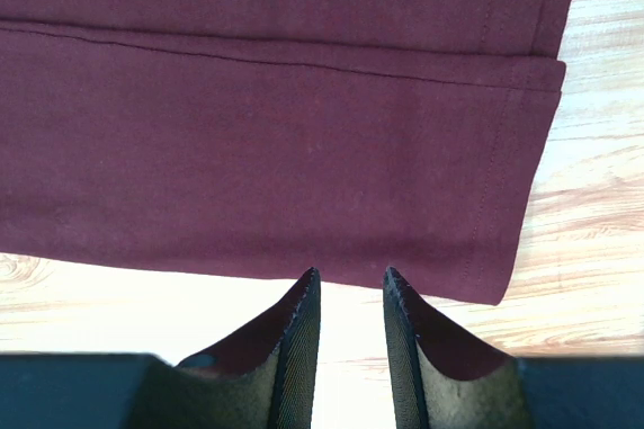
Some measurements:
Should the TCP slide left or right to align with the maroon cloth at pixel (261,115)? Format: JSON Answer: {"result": "left"}
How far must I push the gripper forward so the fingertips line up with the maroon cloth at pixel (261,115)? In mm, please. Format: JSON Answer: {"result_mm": 78}
